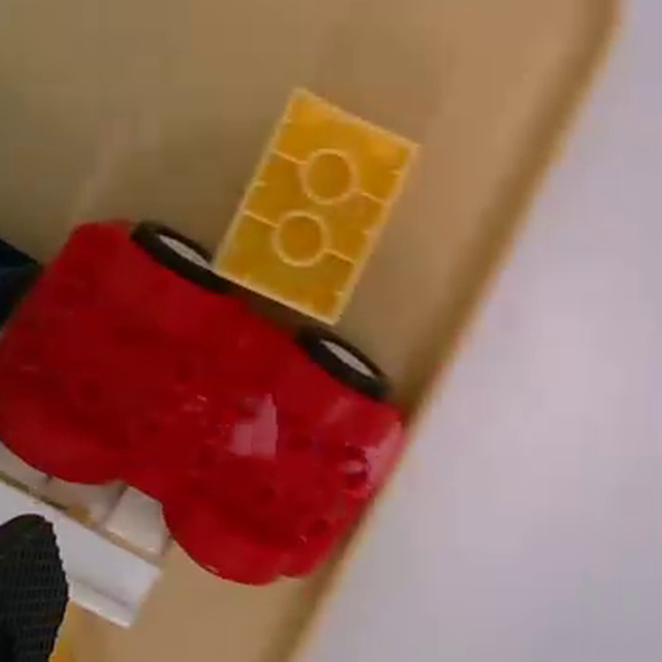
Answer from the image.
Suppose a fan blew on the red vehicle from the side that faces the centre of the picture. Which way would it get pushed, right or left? left
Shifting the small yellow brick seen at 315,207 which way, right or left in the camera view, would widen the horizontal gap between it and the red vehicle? right
